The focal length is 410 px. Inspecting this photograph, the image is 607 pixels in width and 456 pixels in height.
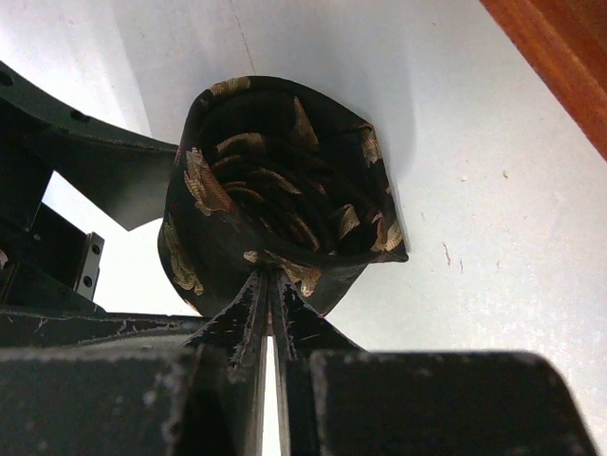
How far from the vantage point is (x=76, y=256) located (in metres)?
0.195

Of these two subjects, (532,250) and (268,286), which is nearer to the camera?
(268,286)

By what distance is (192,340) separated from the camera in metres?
0.082

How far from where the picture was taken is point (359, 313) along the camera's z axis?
20.3 centimetres

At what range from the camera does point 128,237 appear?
0.309 m

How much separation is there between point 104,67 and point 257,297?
0.680 ft

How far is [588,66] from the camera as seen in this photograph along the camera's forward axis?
0.271 feet

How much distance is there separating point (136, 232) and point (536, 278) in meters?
0.257

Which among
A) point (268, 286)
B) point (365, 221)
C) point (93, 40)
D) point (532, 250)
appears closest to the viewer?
point (268, 286)

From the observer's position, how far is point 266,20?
0.167 metres

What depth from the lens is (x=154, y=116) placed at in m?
0.233

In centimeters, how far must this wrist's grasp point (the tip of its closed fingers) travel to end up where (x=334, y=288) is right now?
2.5

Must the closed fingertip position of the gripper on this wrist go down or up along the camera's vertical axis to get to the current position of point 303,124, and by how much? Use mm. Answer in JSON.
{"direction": "up", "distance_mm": 60}

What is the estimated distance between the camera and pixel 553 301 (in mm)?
149

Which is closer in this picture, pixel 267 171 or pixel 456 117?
pixel 456 117

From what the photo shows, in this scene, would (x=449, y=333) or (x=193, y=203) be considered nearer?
(x=193, y=203)

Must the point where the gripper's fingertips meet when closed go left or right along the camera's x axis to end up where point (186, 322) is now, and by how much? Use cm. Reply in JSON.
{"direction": "left", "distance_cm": 2.5}

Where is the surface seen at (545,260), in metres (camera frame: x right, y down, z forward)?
(0.082, 0.011, 0.145)

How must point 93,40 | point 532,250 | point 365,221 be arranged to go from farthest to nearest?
point 93,40
point 365,221
point 532,250

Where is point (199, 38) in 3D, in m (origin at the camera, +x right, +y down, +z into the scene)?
(-0.050, -0.090, 0.191)

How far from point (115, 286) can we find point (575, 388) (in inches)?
13.38

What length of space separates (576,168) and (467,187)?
0.105ft

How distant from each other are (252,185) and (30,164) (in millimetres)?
101

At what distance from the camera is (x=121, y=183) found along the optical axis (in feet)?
0.630

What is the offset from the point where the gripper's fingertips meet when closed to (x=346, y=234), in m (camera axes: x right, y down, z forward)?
(0.030, -0.016, 0.020)

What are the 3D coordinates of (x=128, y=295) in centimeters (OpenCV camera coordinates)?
(-15.7, 6.1, 35.2)

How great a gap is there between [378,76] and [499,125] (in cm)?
4.5
